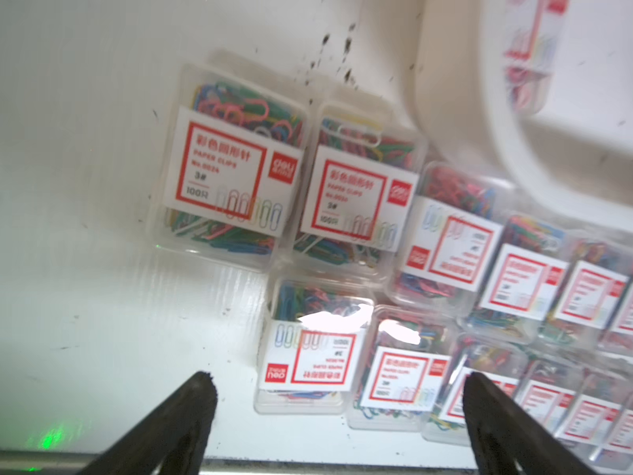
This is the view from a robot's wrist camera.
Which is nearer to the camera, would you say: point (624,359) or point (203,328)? Point (203,328).
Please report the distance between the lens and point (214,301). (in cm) Approximately 14.4 cm.
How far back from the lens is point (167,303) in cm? Approximately 14.2 cm.
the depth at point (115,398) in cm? Approximately 15.0 cm.
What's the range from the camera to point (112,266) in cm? Approximately 13.4 cm.
